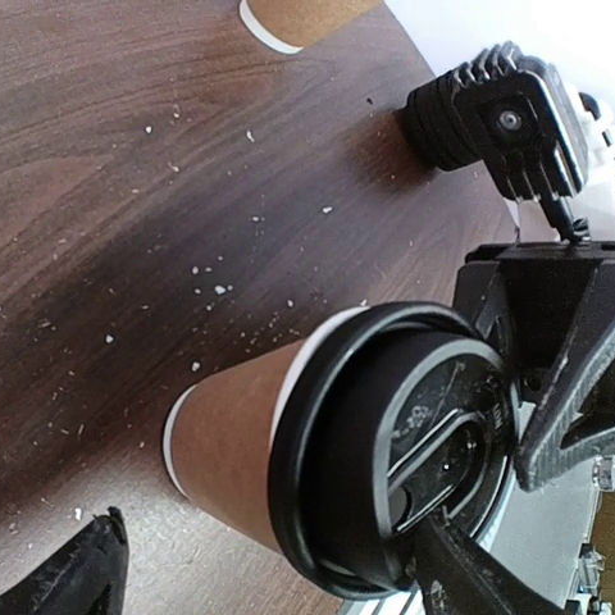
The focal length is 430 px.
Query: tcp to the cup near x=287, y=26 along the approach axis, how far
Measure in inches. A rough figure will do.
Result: about 10 in
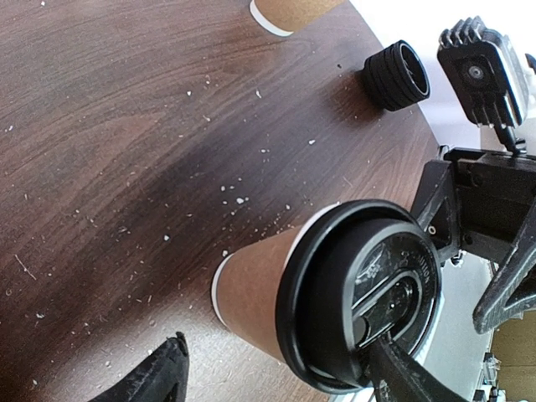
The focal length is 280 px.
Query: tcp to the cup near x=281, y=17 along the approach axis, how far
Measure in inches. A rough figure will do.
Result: about 10 in
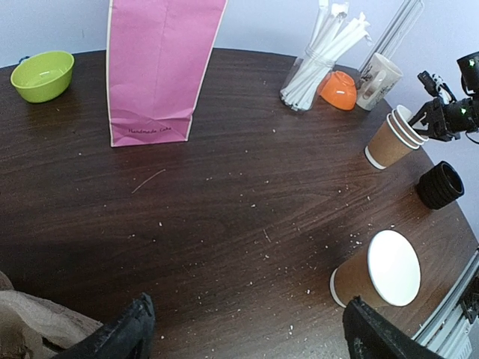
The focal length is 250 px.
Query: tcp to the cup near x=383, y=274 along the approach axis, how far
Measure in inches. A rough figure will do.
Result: about 4 in
